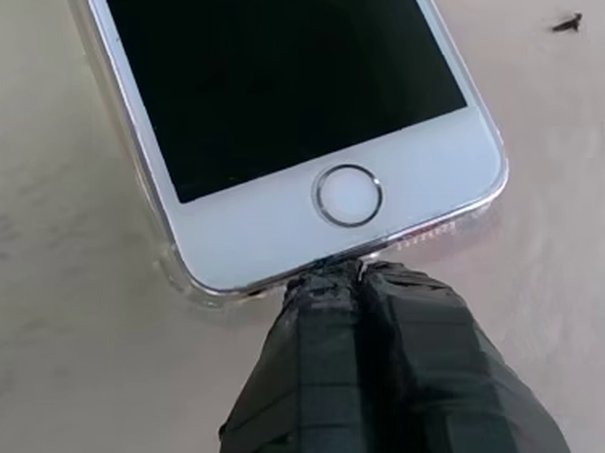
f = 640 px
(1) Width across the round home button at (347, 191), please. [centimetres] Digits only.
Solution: 1.1
